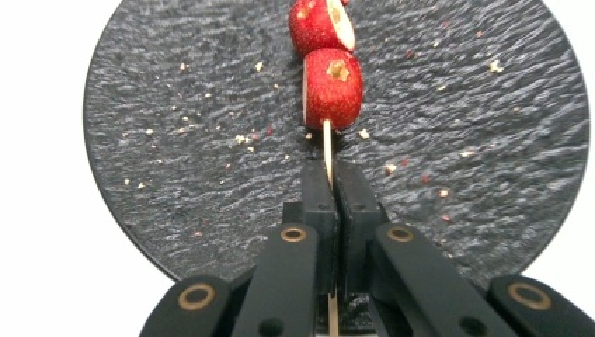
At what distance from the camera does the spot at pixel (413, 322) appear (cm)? 5.3 cm
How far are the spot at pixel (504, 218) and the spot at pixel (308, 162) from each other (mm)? 75 mm
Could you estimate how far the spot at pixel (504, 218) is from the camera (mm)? 110 mm
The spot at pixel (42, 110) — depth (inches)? 5.9 in
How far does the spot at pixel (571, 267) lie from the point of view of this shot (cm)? 12.1 cm
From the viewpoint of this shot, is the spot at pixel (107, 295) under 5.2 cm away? No
